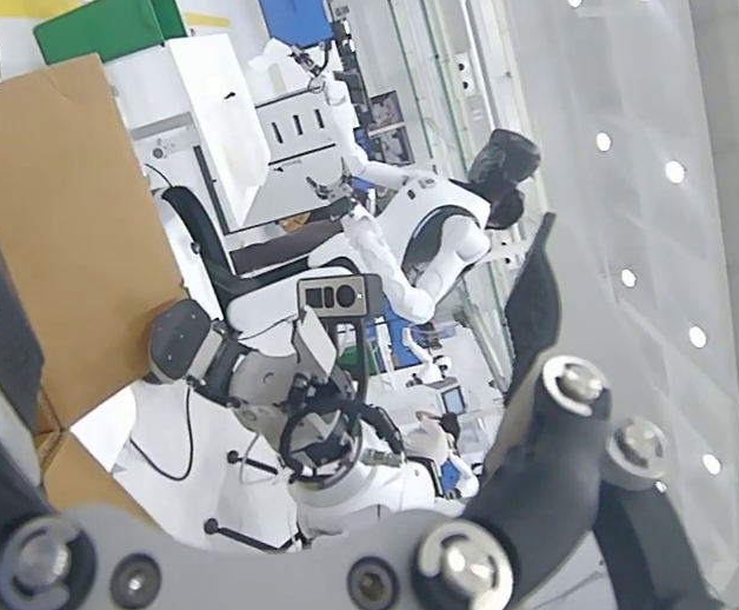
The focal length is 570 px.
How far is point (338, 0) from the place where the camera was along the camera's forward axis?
593.6 cm

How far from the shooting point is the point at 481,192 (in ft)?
6.704

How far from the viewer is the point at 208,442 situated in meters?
2.598

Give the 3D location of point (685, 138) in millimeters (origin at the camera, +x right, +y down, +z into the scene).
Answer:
(2959, -1570, 5649)

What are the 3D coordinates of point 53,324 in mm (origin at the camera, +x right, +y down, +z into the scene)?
(-201, 17, 342)

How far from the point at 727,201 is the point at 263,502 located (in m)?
5.000

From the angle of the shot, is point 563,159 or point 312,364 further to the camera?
point 563,159

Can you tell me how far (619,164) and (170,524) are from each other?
6.066m

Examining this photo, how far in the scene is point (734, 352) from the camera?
251.73 inches

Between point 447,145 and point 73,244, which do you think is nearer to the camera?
point 73,244

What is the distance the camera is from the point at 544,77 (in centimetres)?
618.0

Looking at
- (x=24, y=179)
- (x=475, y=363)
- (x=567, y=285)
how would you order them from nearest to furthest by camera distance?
(x=567, y=285)
(x=24, y=179)
(x=475, y=363)

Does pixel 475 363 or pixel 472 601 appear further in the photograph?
pixel 475 363

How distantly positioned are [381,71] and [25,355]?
6.814 meters

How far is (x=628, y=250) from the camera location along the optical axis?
6903mm

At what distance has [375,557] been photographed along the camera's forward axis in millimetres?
69

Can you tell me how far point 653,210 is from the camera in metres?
6.450

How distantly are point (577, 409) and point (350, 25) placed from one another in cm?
683.0

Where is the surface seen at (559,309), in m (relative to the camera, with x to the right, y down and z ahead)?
(0.030, 0.000, 0.101)

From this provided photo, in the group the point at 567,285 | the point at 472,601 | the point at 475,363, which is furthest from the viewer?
the point at 475,363

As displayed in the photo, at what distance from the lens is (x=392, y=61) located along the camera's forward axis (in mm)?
6290

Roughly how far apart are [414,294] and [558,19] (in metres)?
5.377

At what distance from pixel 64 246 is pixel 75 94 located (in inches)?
4.26
